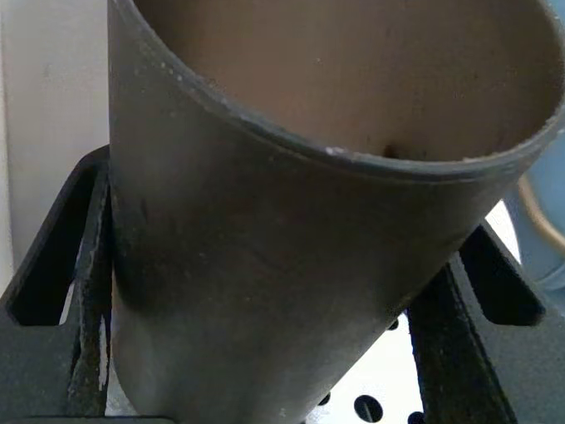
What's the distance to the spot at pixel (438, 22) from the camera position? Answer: approx. 14.4 cm
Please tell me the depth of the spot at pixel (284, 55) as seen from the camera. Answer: approx. 16.6 cm
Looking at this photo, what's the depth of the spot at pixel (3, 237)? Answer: approx. 10.9 cm
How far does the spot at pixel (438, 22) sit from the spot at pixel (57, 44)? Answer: approx. 9.7 cm
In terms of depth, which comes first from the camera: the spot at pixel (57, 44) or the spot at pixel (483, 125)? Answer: the spot at pixel (57, 44)
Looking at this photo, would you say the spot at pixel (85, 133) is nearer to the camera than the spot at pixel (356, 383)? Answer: yep
